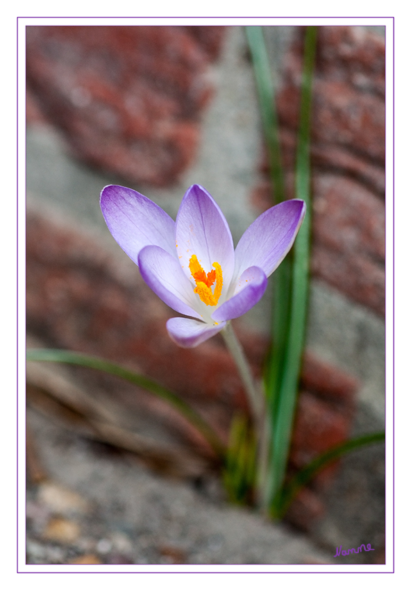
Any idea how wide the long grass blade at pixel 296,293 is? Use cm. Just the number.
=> 0.5
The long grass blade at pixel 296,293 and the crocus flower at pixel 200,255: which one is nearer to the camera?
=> crocus flower
